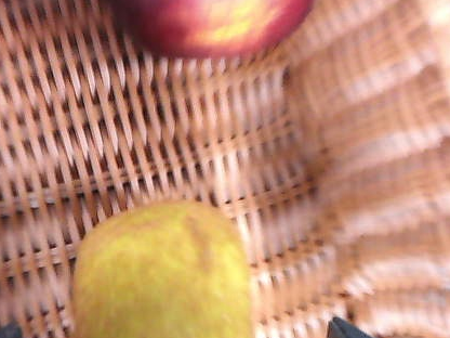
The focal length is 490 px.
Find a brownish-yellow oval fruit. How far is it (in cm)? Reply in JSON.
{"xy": [163, 325], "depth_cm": 12.6}
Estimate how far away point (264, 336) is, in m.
0.178
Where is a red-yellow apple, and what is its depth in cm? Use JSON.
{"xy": [207, 0], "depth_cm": 13.4}
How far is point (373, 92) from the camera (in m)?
0.153
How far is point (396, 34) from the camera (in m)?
0.142
